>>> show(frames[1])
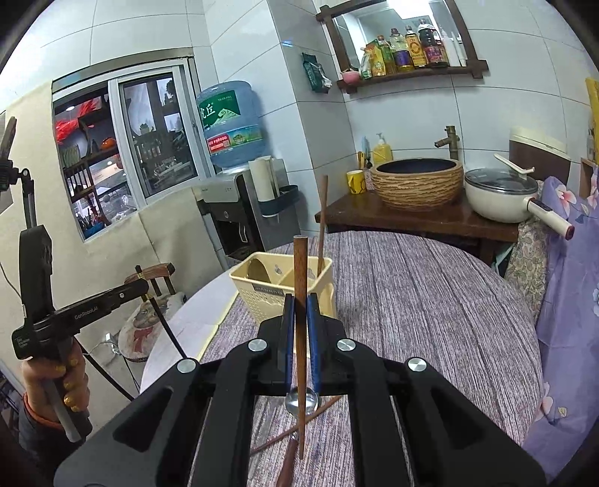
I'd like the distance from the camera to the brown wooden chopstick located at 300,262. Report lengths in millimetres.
110
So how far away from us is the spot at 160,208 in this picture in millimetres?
928
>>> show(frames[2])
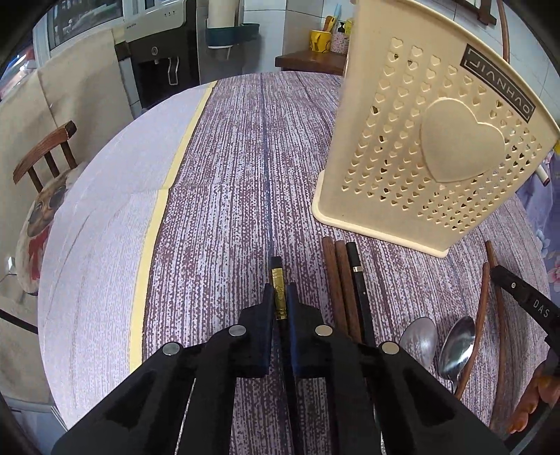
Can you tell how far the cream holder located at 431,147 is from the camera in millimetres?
82
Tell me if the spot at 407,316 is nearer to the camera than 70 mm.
no
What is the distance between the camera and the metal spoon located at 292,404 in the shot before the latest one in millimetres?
253
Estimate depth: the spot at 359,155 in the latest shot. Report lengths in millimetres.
105
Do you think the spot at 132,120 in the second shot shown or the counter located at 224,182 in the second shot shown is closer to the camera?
counter located at 224,182 in the second shot shown
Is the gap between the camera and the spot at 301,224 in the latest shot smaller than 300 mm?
yes
